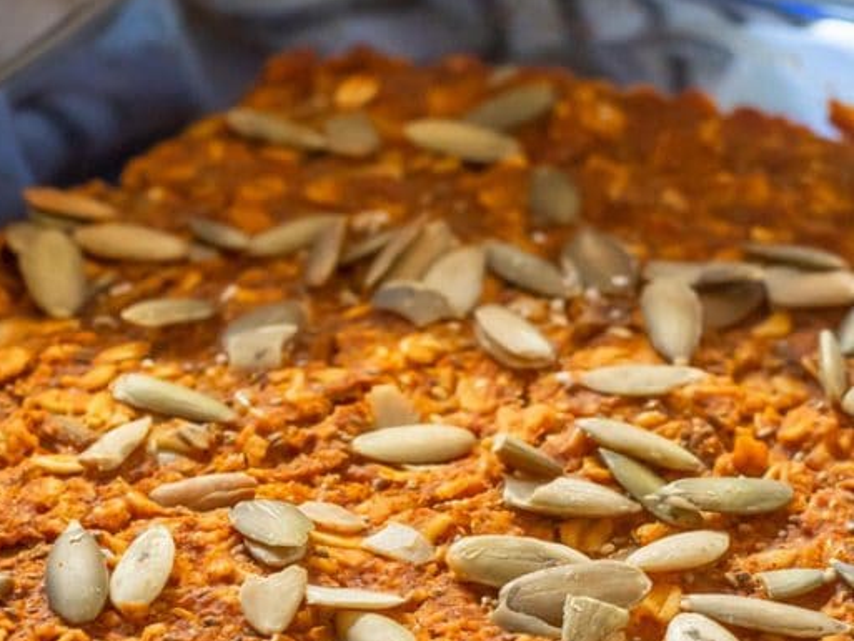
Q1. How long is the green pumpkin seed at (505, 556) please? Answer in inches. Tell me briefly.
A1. 0.5 in.

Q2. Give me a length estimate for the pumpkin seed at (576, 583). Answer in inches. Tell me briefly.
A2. close to 0.5 in

